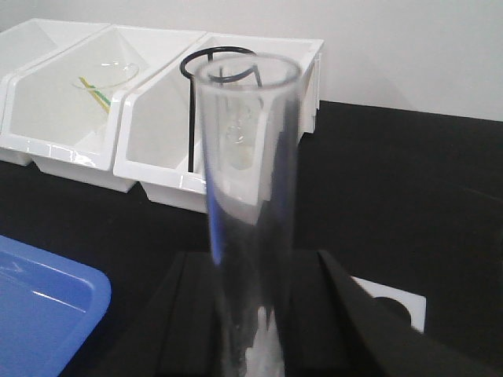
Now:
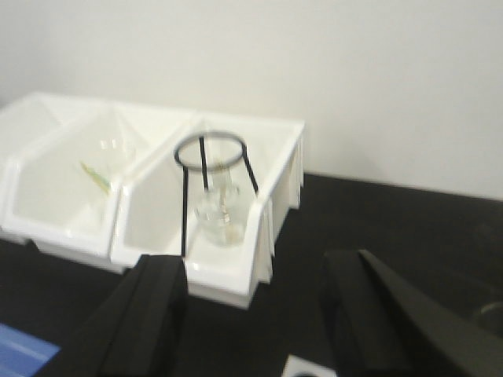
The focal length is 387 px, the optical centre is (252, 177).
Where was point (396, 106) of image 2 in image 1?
[425, 19]
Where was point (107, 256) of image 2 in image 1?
[109, 169]
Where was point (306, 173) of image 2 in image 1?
[322, 100]
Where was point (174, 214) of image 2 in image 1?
[181, 135]
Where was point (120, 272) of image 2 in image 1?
[125, 190]
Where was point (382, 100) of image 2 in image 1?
[410, 12]
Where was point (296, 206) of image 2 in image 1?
[311, 130]
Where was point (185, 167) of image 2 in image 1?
[192, 79]
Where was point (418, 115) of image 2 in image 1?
[449, 29]
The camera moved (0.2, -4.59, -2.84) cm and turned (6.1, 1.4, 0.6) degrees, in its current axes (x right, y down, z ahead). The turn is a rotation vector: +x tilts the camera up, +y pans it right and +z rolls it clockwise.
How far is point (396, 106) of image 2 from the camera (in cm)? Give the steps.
Match in image 1: (425, 19)
Lens distortion: small
Corrected for the turn = (425, 19) rotated by (-6.1, -1.4, -0.6) degrees = (406, 65)
Disparity in y = 65 - 106 = -41 px
Pixels from centre = 65 - 177 = -112 px
Depth = (focal length * move down - pixels from centre * move ahead) / disparity = (387 * (-4.59) - (-112) * (-2.84)) / (-41) = (-1776.33 - 318.08) / (-41) = -2094.41 / (-41) = 51.1 cm
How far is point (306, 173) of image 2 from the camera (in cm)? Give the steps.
Match in image 1: (322, 100)
Lens distortion: small
Corrected for the turn = (322, 100) rotated by (-6.1, -1.4, -0.6) degrees = (311, 142)
Disparity in y = 142 - 173 = -31 px
Pixels from centre = 142 - 177 = -35 px
Depth = (focal length * move down - pixels from centre * move ahead) / disparity = (387 * (-4.59) - (-35) * (-2.84)) / (-31) = (-1776.33 - 99.4) / (-31) = -1875.73 / (-31) = 60.5 cm
